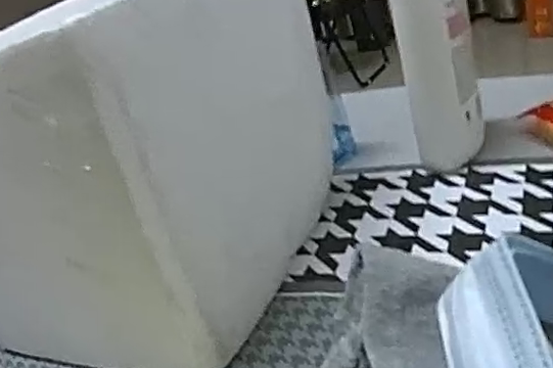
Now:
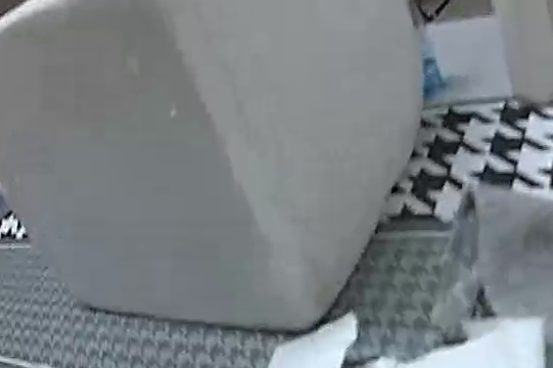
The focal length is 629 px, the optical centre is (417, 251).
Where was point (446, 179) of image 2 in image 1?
[349, 242]
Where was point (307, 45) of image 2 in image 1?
[216, 110]
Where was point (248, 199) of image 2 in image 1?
[153, 253]
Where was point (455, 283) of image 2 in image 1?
[341, 339]
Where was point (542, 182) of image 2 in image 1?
[439, 246]
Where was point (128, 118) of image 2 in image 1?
[47, 170]
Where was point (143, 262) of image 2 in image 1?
[59, 309]
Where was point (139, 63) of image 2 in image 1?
[59, 120]
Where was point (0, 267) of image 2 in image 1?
out of view
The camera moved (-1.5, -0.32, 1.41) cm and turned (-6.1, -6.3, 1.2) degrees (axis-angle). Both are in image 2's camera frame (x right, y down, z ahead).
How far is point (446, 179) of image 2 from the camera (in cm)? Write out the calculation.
In image 1: (349, 242)
Lens distortion: small
With the camera's turn undone = (349, 242) rotated by (6.1, 6.3, -1.2) degrees = (417, 176)
Shift in x = 417 - 446 = -29 px
Pixels from centre = 417 - 417 = 0 px
Depth = (focal length * move right - pixels from centre * move ahead) / shift = (629 * (-1.5) - 0 * 1.41) / (-29) = (-943.5 - 0) / (-29) = -943.5 / (-29) = 32.5 cm
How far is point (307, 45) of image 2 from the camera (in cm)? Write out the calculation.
In image 1: (216, 110)
Lens distortion: too large to triangulate
Depth ~ 23.7 cm
